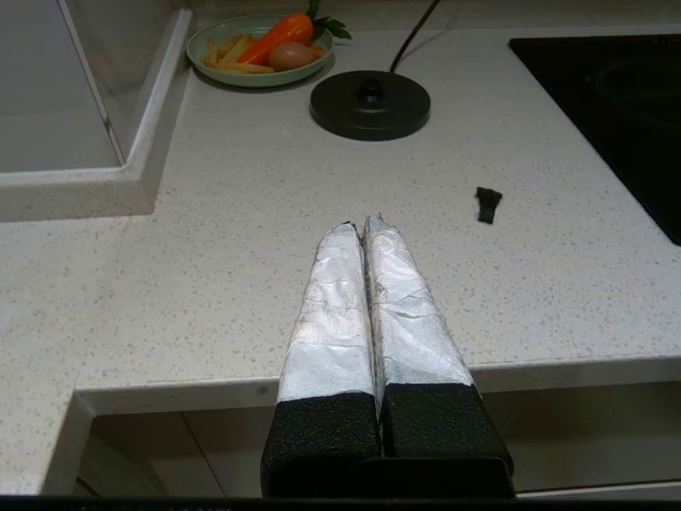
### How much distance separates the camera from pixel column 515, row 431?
roughly 47.2 cm

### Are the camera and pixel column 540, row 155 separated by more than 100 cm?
no

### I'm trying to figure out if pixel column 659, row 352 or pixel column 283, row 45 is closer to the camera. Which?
pixel column 659, row 352

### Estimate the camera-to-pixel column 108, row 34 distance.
roughly 38.0 cm

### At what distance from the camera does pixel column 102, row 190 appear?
roughly 39.8 cm

